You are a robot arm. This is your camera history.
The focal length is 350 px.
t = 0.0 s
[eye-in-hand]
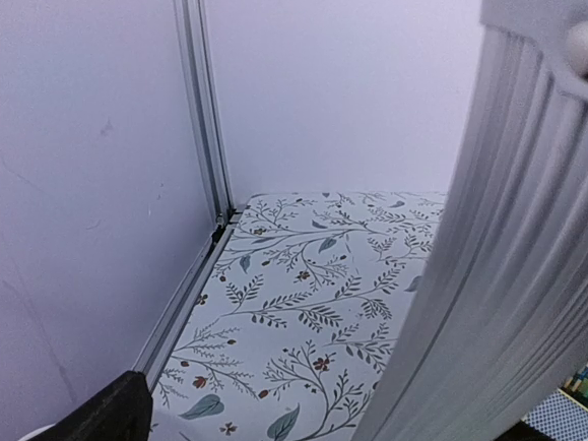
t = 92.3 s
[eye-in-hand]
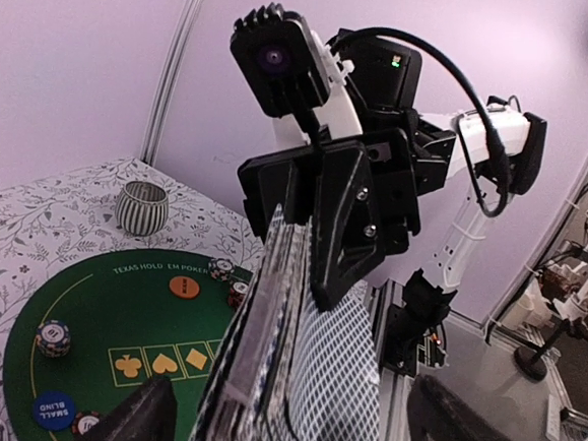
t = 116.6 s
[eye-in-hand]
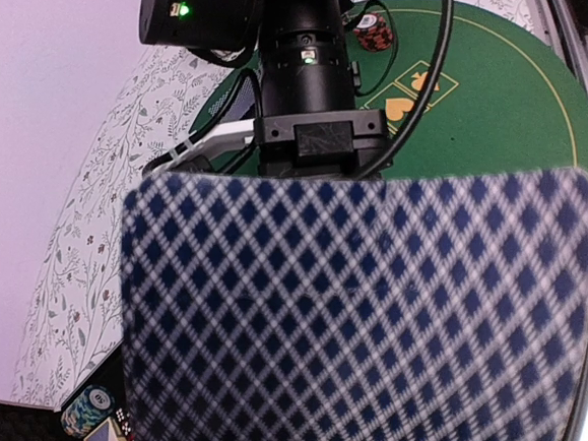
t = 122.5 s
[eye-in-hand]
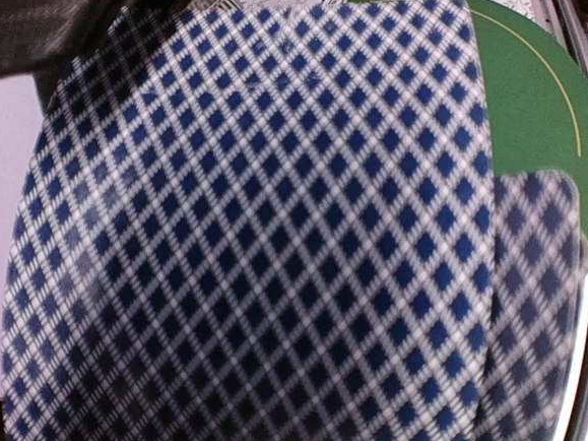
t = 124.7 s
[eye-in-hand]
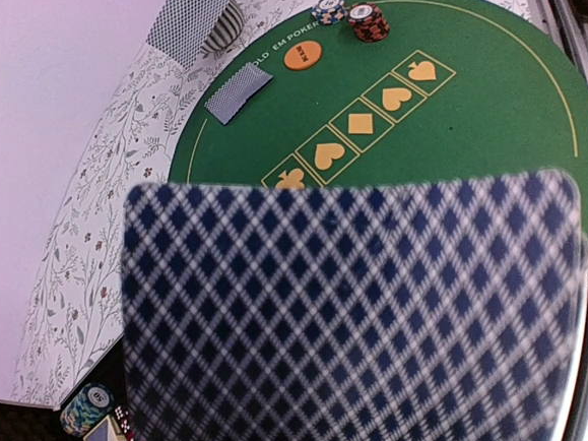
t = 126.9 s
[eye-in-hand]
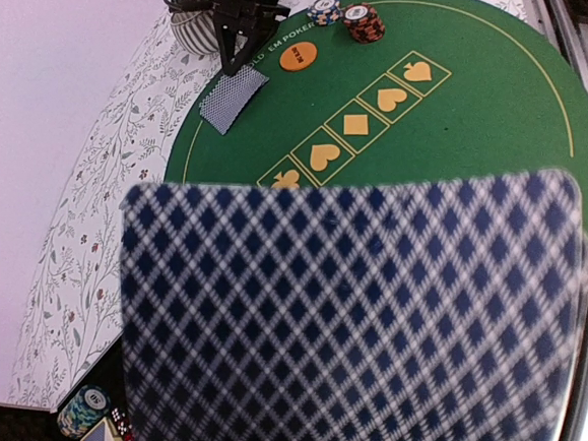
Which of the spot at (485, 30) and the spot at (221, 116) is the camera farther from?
spot at (221, 116)
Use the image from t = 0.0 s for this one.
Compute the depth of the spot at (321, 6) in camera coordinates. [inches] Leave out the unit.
15.2
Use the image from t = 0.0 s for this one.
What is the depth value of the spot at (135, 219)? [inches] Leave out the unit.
13.1
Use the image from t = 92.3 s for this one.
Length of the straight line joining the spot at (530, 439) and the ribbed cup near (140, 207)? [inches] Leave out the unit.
32.9
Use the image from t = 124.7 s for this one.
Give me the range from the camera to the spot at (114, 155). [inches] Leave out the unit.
19.7
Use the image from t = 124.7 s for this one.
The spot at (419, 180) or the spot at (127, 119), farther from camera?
spot at (127, 119)
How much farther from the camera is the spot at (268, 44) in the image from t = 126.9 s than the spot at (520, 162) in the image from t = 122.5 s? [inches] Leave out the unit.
7.3
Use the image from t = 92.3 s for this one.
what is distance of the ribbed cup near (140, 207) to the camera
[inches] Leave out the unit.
22.0
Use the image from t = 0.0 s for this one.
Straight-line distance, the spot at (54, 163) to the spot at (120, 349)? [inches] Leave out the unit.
7.2
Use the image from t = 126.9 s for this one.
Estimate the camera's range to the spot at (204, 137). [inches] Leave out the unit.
16.1
